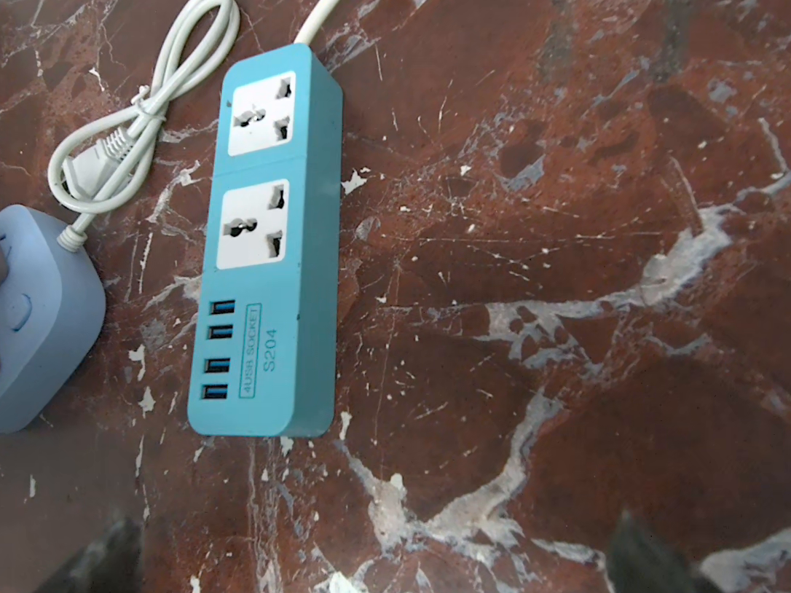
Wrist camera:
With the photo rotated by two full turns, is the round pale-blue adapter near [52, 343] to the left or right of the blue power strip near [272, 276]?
left

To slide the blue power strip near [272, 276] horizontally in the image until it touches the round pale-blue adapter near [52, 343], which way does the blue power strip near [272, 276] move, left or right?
left

